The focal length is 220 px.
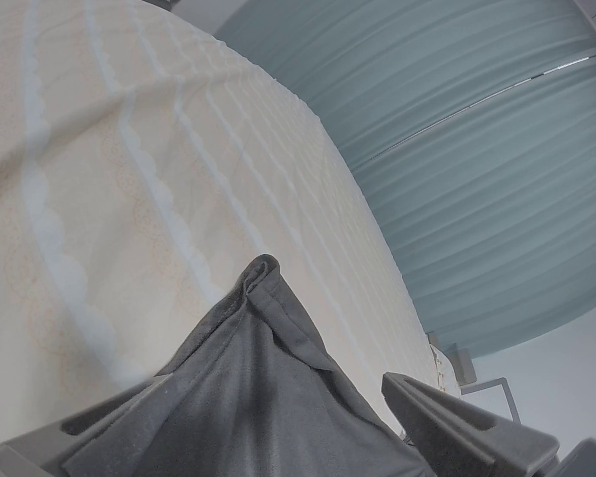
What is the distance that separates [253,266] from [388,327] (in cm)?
43.8

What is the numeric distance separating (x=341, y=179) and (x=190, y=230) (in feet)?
2.26

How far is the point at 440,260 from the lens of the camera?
139.4cm

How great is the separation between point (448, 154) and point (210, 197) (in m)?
1.51

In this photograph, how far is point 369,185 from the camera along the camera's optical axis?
1441 millimetres

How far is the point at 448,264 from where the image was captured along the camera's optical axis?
1378 mm

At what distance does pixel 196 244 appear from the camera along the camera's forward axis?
152mm

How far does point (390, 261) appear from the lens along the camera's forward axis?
0.95 metres

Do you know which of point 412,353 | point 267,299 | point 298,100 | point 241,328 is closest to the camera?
point 241,328

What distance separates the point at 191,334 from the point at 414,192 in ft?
4.98

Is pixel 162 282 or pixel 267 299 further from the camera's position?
pixel 267 299

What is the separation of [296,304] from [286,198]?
16.5cm

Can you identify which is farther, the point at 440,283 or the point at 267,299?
the point at 440,283

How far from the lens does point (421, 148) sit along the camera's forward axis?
1.27m

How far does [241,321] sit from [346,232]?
391 millimetres

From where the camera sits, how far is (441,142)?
1213 mm

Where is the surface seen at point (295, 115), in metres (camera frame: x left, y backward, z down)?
(0.002, -0.672, -0.388)

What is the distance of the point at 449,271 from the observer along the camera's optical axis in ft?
4.55

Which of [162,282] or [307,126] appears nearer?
[162,282]

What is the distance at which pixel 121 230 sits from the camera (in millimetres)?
108

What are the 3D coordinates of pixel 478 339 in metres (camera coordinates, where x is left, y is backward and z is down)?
(-1.458, -1.403, 0.740)

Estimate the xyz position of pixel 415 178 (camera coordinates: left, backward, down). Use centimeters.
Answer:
(-73.3, -133.0, -38.7)

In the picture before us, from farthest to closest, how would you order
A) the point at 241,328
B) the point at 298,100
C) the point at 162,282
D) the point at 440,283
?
the point at 440,283 > the point at 298,100 > the point at 241,328 > the point at 162,282
